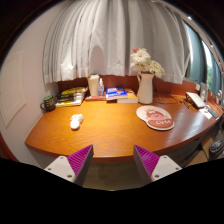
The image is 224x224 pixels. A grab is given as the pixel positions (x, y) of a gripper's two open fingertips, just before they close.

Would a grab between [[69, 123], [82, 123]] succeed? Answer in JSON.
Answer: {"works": true}

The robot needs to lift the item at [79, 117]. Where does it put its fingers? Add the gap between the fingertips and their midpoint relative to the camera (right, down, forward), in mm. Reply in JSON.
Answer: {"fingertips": [[68, 122], [83, 123]], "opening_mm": 84, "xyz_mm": [-185, 56, 415]}

